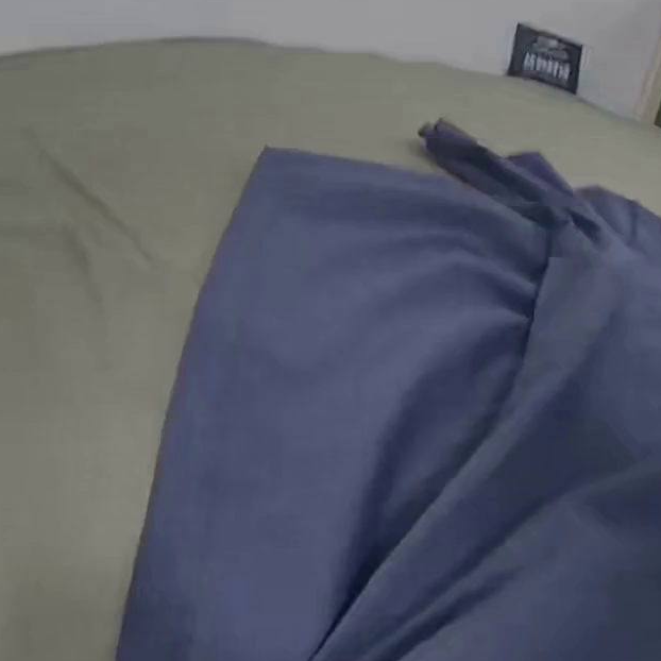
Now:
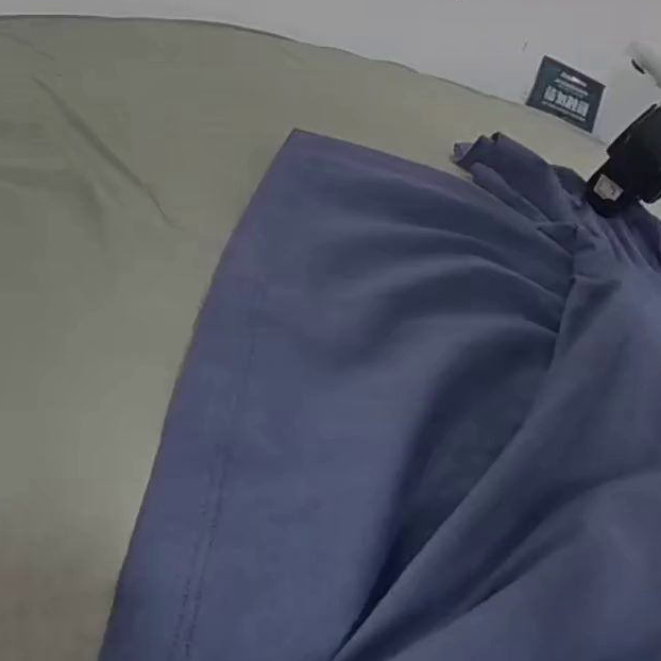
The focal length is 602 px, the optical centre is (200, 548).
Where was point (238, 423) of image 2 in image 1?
[223, 452]
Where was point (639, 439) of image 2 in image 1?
[619, 414]
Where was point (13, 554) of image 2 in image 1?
[33, 592]
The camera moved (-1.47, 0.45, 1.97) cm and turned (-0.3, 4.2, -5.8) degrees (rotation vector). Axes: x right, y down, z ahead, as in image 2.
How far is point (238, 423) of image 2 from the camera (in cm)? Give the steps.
Same point in image 1: (223, 452)
Lens distortion: small
Corrected for the turn = (223, 452) rotated by (0.3, -4.2, 5.8) degrees = (189, 449)
Parallax in x = 189 - 238 = -49 px
Pixels from centre = 189 - 200 = -11 px
Depth = (focal length * move right - pixels from centre * move ahead) / parallax = (602 * (-1.47) - (-11) * 1.97) / (-49) = (-884.94 - (-21.67)) / (-49) = -863.27 / (-49) = 17.6 cm
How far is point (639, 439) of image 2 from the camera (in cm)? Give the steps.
Same point in image 1: (619, 414)
Lens distortion: too large to triangulate
Depth by eye ~ 20.0 cm
